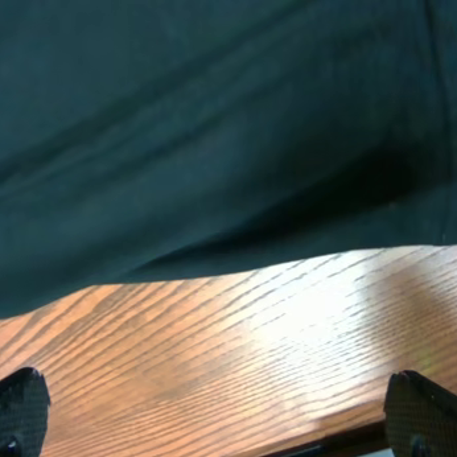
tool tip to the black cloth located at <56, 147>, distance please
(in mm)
Something like 221 mm.
